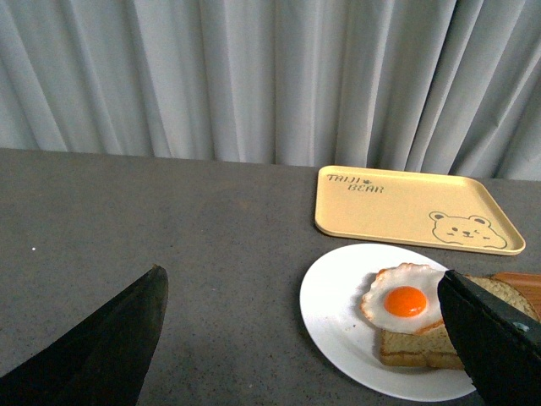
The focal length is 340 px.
What is the distance between the camera and point 166,358?
Answer:
33.6cm
What is the distance between the camera and point 387,240?
Answer:
49.8cm
What is the distance between the camera and point 225,89?
Answer:
63.1cm
What is the distance between the camera and point 286,223?
Answer:
54.2cm
What is the distance between the camera and point 232,84?
Answer:
62.0cm
What is the distance between the camera and point 190,222?
Answer:
54.6cm
I need to know: is point 106,128 over 110cm from the camera?
Answer:
no
Work out how far point 106,128 is from point 225,89.
Answer:
28.1cm
